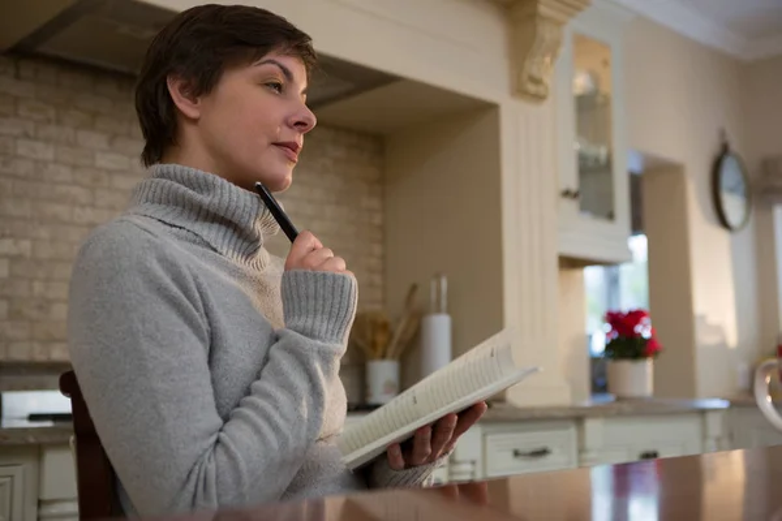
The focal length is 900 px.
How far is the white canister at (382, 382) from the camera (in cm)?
289.3
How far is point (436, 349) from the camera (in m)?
2.875
